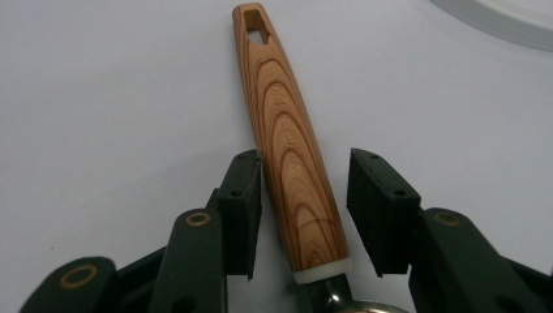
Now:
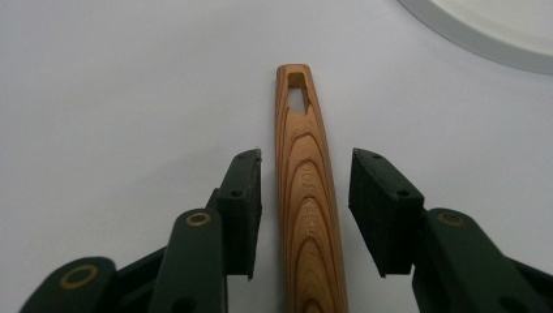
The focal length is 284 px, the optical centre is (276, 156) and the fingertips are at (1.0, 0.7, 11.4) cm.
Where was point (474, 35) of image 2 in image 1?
[469, 4]
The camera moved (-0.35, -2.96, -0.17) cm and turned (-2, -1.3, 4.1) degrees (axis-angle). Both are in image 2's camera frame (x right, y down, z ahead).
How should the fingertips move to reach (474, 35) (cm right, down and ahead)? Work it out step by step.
In image 1: (469, 4)
Lens distortion: small
Without the rotation = (469, 4) rotated by (2, 1.3, -4.1) degrees = (470, -26)
Parallax in y = -26 - 35 = -61 px
Pixels from centre = -26 - 156 = -182 px
Depth = (focal length × move down - pixels from centre × move ahead) / parallax = (284 × (-2.96) - (-182) × (-0.17)) / (-61) = (-840.64 - 30.94) / (-61) = -871.58 / (-61) = 14.3 cm
Right of the camera ≈ 10.1 cm
Down from the camera ≈ -6.2 cm
From the fingertips = (right, down, depth) - fingertips = (10.1, -6.2, 14.3) - (1.0, 0.7, 11.4) = (9.1, -6.9, 2.9) cm
Between the fingers? no
